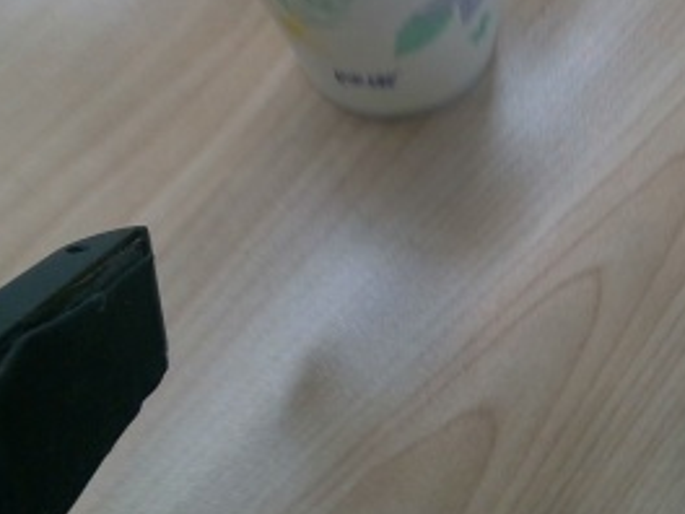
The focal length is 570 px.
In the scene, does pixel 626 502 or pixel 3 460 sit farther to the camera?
pixel 626 502

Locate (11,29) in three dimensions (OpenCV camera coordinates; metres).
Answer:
(-0.101, -0.070, 0.185)

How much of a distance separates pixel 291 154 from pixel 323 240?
2.6 cm

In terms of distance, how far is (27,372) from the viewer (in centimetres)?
6.6

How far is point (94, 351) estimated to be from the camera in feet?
0.253

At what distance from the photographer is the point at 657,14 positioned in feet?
0.446

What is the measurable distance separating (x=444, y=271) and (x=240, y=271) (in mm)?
50

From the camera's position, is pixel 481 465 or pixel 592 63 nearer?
pixel 481 465

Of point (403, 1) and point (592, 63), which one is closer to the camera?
point (403, 1)

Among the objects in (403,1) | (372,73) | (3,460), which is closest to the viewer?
(3,460)

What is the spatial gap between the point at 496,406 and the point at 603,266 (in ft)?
0.129

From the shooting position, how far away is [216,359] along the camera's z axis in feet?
0.445

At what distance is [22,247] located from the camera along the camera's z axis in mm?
158

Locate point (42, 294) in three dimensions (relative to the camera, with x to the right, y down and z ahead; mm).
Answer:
(-36, 5, 72)

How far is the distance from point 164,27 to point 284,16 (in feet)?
0.239

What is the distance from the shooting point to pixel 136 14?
0.176m

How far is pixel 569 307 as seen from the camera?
11.9 cm

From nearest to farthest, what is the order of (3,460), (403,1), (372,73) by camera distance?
1. (3,460)
2. (403,1)
3. (372,73)

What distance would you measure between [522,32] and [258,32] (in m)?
0.074

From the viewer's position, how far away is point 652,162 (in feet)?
0.409

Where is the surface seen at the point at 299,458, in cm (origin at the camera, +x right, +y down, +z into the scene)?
(-0.9, 4.4, 12.4)

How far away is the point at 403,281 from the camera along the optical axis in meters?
0.131
